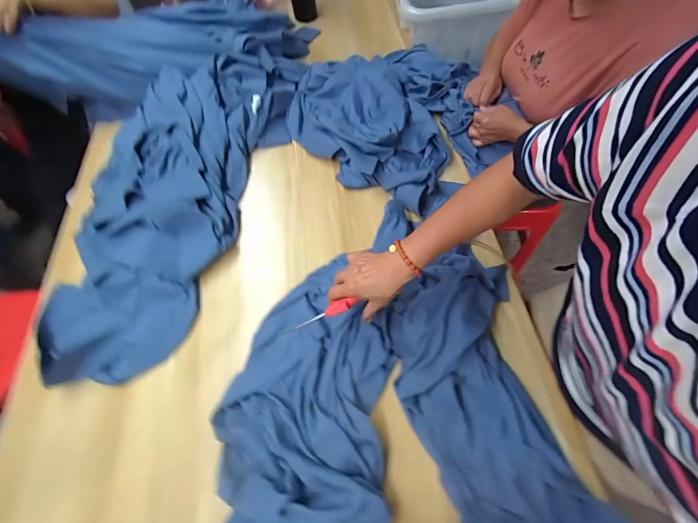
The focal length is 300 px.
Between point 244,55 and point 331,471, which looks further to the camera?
point 244,55

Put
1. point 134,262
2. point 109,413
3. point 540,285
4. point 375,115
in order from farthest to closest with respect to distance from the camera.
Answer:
1. point 540,285
2. point 375,115
3. point 134,262
4. point 109,413

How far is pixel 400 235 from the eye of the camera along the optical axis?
0.617m

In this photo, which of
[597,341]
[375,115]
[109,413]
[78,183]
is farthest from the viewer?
[78,183]

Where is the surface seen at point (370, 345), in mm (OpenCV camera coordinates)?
(39, 153, 546)

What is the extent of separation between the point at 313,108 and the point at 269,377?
2.162ft

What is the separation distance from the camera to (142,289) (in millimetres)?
602

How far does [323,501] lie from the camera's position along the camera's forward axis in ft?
1.426

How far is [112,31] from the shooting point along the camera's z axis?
2.472ft

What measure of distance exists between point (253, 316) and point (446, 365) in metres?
0.443

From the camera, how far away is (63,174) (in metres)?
0.915

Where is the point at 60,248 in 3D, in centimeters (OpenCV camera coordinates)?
(-83.4, -3.7, 87.4)

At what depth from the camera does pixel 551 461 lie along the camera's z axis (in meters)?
0.446

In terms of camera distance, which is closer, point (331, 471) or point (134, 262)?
point (331, 471)

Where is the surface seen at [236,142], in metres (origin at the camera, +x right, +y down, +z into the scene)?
(-0.283, -0.298, 0.758)

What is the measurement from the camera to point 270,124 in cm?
79.5

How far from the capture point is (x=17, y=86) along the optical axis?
78.6 cm

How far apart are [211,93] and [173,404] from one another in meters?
0.717

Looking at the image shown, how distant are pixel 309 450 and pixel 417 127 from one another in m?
0.727

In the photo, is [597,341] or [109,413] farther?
[109,413]

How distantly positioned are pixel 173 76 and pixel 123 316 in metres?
0.589

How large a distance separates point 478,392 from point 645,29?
2.216ft

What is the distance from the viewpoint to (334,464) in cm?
45.7
